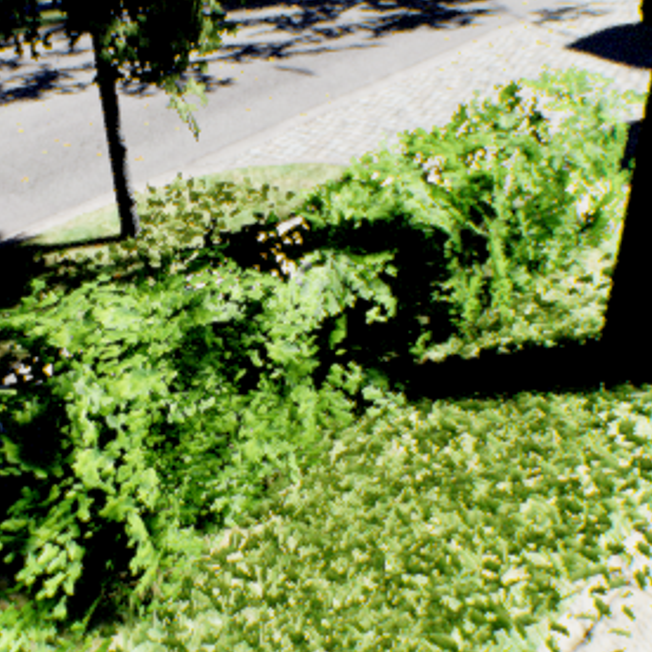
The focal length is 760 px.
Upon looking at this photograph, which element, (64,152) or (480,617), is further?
(64,152)

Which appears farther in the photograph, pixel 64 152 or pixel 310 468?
pixel 64 152

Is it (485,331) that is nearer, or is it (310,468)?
(310,468)

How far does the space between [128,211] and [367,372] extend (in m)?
3.26

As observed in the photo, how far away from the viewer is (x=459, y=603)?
4048mm

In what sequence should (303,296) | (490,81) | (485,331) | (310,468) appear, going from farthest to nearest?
(490,81), (485,331), (310,468), (303,296)

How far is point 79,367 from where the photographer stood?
325cm

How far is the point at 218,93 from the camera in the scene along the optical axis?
11.6 metres

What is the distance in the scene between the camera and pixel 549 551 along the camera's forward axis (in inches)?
170

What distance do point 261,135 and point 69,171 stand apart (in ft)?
8.25

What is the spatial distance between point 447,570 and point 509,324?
245cm

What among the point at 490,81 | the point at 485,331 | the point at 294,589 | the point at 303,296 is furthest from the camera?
the point at 490,81

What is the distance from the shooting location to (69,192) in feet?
28.4

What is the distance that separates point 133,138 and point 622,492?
775cm

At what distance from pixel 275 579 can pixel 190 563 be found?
1.65ft

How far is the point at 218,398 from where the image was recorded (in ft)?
13.0

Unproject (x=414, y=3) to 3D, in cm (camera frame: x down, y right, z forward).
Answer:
(-632, 155, 1578)

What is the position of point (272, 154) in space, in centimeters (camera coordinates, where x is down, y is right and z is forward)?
(-207, -73, 931)

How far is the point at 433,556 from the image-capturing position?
425cm

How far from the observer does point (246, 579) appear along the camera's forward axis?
13.4ft

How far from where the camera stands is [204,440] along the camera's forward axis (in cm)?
408

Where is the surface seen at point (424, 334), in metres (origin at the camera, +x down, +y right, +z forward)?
(0.07, 0.66, 5.85)

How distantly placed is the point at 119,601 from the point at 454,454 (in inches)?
87.7
